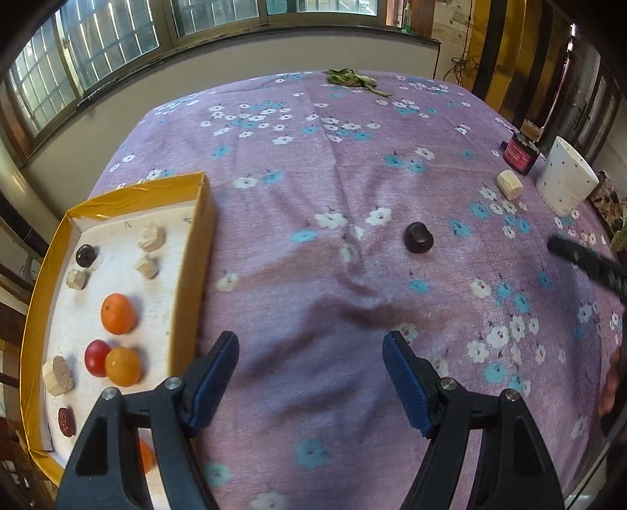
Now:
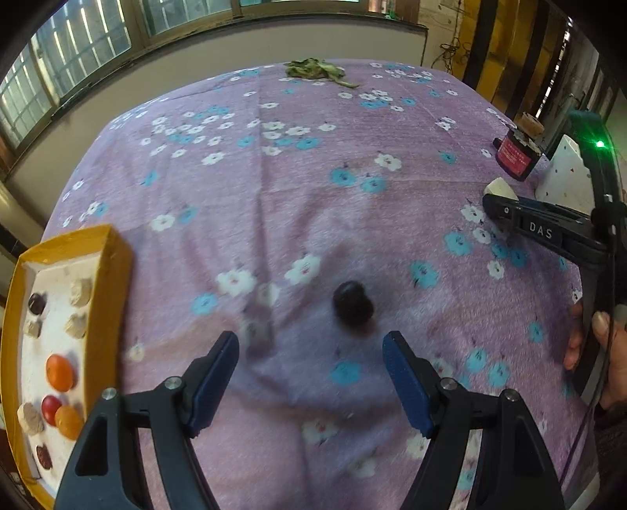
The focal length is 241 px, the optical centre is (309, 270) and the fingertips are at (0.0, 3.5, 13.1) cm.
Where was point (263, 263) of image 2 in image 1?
[348, 211]
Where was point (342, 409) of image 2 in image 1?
[423, 310]
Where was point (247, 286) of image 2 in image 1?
[342, 222]
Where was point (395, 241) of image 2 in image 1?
[438, 205]
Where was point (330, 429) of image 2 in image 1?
[412, 333]
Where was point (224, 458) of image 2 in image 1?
[322, 370]
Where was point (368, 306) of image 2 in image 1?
[431, 240]
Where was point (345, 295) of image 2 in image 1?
[415, 230]
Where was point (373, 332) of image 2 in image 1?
[432, 260]
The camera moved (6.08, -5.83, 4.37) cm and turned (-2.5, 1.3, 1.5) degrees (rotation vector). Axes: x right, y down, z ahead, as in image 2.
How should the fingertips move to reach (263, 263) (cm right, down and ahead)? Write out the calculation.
In image 1: (348, 211)
Lens distortion: small
Without the rotation = (348, 211) rotated by (2.5, -1.3, -1.5) degrees = (341, 199)
Disparity in x = 341 - 263 = 78 px
Pixels from centre = 341 - 309 = 32 px
Depth = (focal length · move right - pixels from centre · move ahead) / disparity = (241 · 6.08 - 32 · 4.37) / 78 = (1465.28 - 139.84) / 78 = 1325.44 / 78 = 17.0 cm
Right of the camera = (x - centre x) · depth / focal length = (263 - 309) · 17.0 / 241 = -3.2 cm
Down from the camera = (y - centre y) · depth / focal length = (263 - 270) · 17.0 / 241 = -0.5 cm
Offset = (right, down, depth) - fingertips = (-3.2, -0.5, 17.0) - (0.0, 3.5, 13.1) = (-3.2, -4.0, 3.9) cm
Between the fingers? no
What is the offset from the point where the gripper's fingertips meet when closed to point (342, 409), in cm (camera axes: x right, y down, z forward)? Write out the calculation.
In image 1: (423, 310)
Lens distortion: too large to triangulate
Depth ≈ 12.6 cm
Right of the camera ≈ 2.0 cm
Down from the camera ≈ 8.3 cm
Offset = (right, down, depth) - fingertips = (2.0, 8.3, 12.6) - (0.0, 3.5, 13.1) = (2.0, 4.8, -0.5) cm
Between the fingers? no
